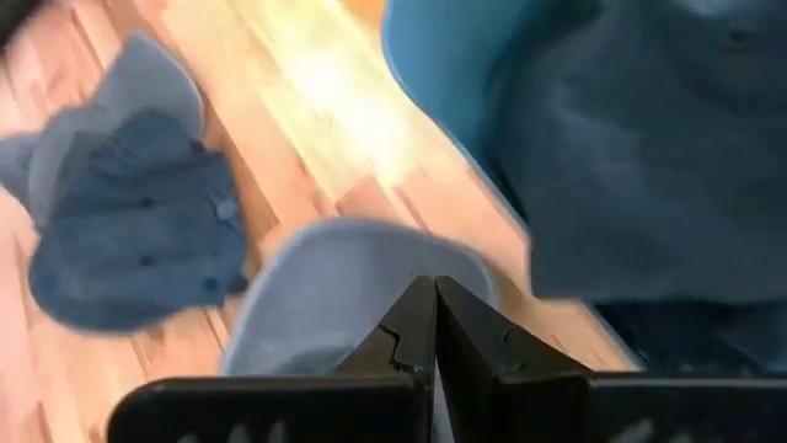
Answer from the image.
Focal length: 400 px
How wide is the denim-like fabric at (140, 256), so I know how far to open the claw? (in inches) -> 5.6 inches
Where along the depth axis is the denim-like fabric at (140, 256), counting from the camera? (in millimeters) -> 295 millimeters
